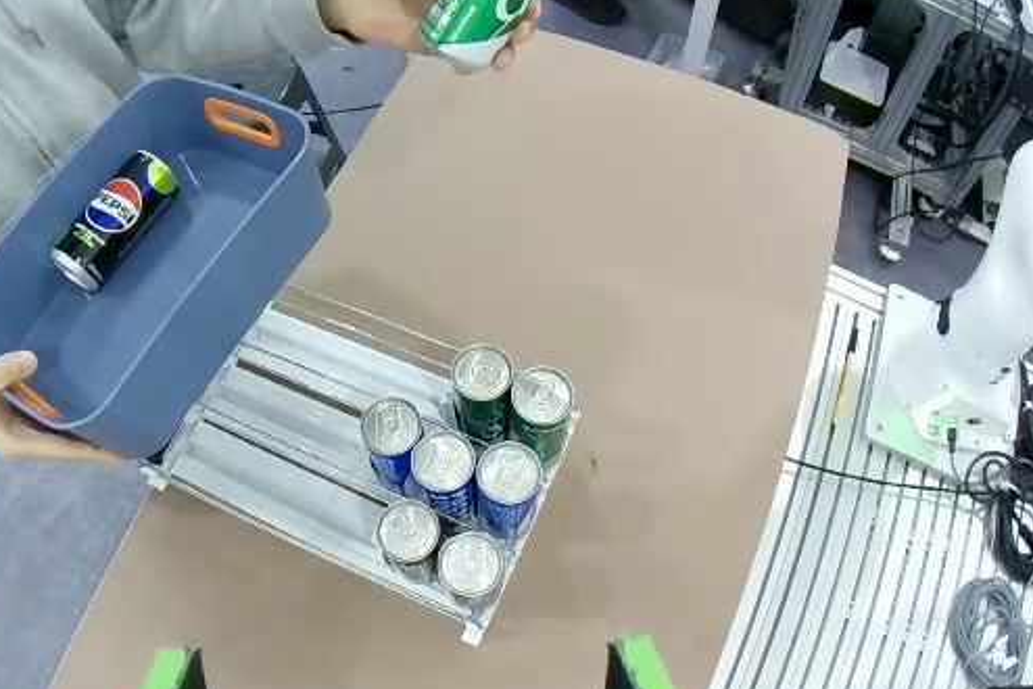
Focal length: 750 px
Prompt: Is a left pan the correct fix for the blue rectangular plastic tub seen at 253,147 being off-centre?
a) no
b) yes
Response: b)

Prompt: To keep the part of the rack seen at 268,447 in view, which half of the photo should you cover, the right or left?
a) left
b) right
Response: b)

